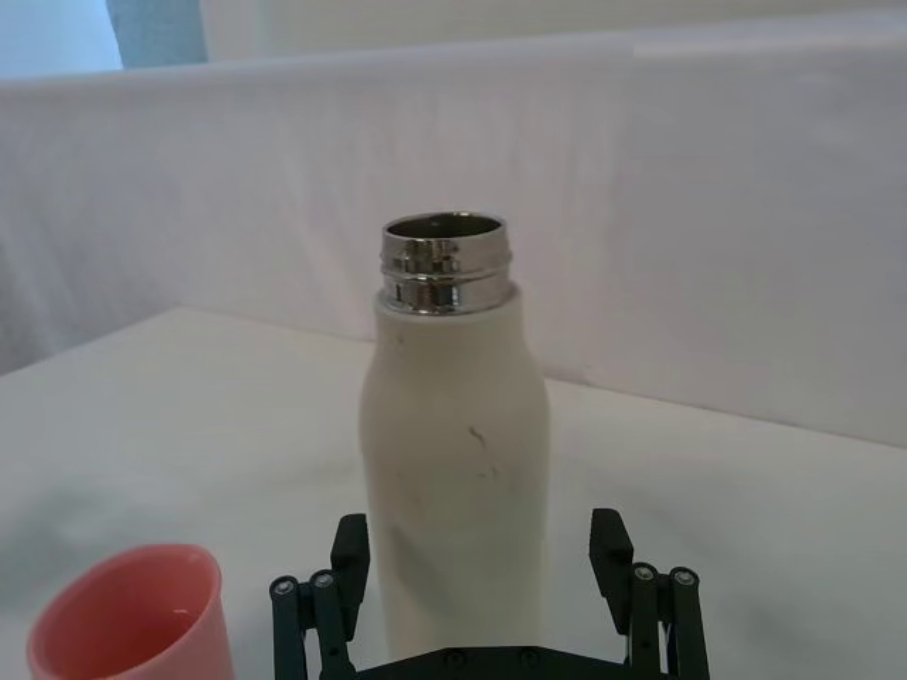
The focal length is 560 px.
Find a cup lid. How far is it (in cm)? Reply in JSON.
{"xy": [128, 618], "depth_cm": 24.9}
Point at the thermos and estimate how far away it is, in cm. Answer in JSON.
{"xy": [454, 466], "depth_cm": 19.2}
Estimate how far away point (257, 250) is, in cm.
67.2
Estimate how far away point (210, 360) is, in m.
0.650
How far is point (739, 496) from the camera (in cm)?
38.9
